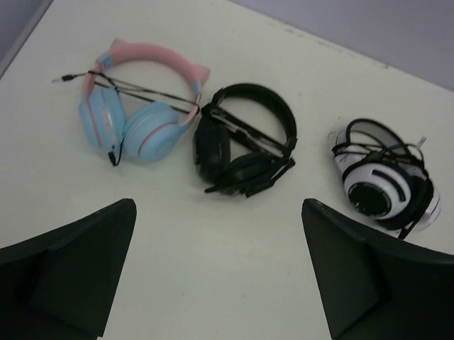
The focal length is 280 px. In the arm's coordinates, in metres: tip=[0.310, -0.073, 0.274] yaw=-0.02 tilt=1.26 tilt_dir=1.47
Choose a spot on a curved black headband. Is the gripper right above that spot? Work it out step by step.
Curved black headband: pixel (254, 92)
Spot straight below the gripper: (180, 250)
Error right in the image ≈ 0.107 m
Error up in the image ≈ 0.262 m
Image right, in the arm's axes = (cos(yaw), sin(yaw)) = (cos(-0.02), sin(-0.02)) = (1.000, -0.020)
Image up, in the arm's axes = (-sin(yaw), cos(yaw)) = (0.020, 1.000)
Move = error right * image right + error up * image up = 0.107 * (1.000, -0.020) + 0.262 * (0.020, 1.000) = (0.112, 0.260) m
New position = tip + move = (0.310, -0.073) + (0.112, 0.260) = (0.422, 0.187) m
Length of the move = sqrt(0.112^2 + 0.260^2) = 0.283 m
Lined up (within 0.02 m)? 0.283 >= 0.02, so no
